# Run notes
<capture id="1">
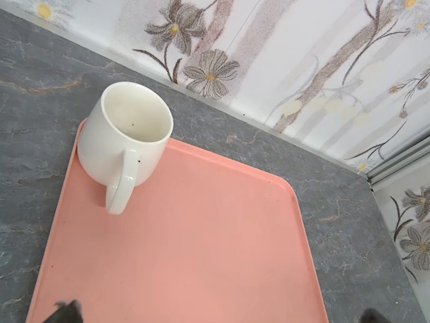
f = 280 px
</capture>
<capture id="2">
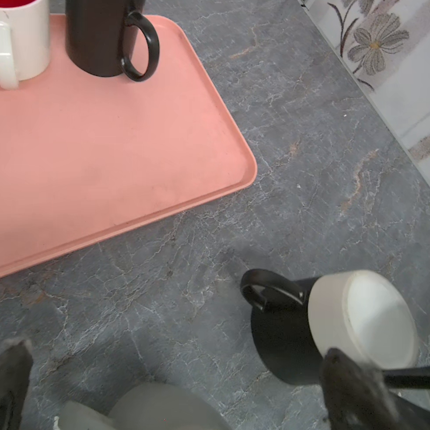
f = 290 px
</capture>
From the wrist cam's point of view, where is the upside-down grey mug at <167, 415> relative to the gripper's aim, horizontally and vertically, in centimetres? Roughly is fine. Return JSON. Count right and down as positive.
{"right_cm": 0, "down_cm": 9}

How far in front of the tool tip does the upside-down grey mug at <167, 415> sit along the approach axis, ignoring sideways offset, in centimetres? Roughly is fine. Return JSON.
{"estimate_cm": 3}

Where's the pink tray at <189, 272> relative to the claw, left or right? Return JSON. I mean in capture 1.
{"estimate": "left"}

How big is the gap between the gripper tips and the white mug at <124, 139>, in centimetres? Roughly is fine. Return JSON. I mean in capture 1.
{"estimate_cm": 21}

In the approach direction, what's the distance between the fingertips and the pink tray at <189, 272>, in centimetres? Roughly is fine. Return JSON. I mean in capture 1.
{"estimate_cm": 18}

